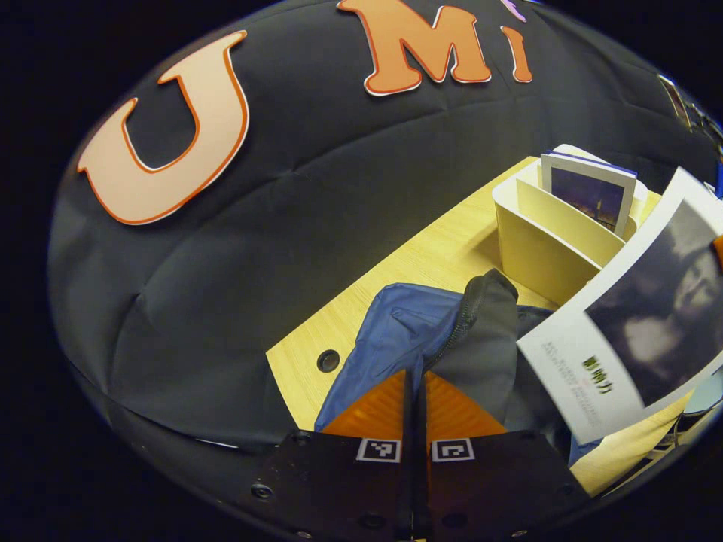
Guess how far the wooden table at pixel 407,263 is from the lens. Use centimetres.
56.2 cm
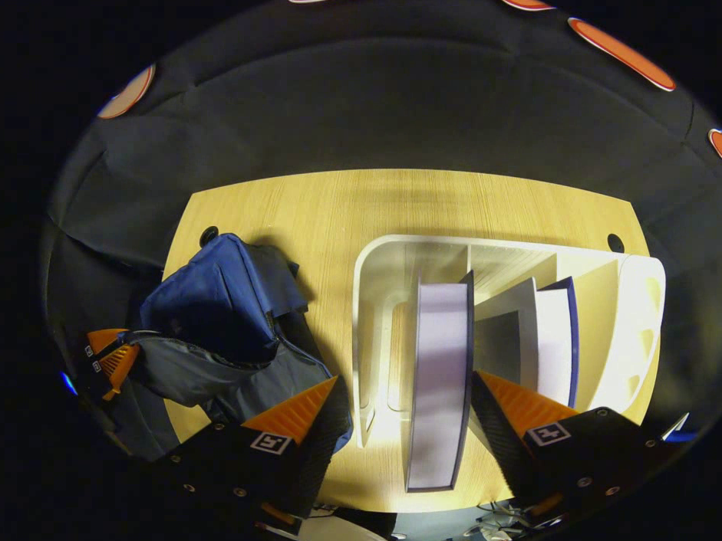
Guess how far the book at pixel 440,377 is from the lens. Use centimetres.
10.8 cm
